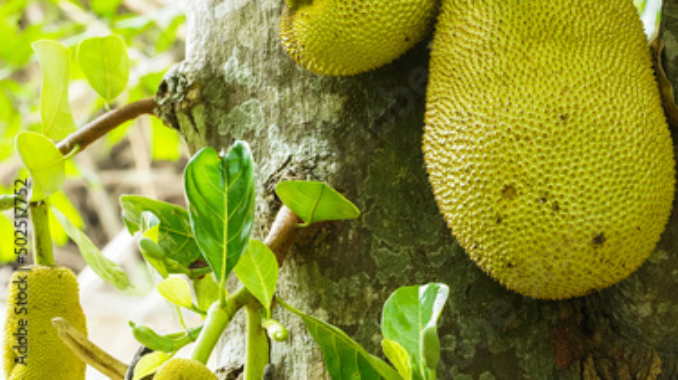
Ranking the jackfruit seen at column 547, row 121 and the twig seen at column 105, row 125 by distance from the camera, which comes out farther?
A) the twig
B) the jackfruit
A
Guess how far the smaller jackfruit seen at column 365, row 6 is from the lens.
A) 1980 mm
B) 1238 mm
B
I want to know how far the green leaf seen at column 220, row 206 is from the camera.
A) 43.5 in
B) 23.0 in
A
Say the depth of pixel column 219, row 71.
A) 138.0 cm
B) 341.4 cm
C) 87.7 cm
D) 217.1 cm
A
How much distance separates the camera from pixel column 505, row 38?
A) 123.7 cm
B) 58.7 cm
A
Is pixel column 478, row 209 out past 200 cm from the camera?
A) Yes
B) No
B
